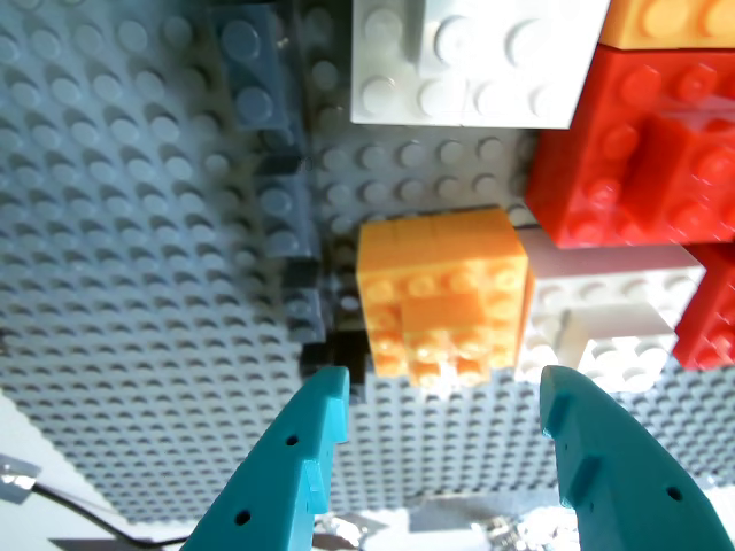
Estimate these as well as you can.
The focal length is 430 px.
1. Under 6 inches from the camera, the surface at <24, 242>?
Yes.
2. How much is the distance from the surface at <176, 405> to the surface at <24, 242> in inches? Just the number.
2.6
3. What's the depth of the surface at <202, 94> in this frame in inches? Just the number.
3.3
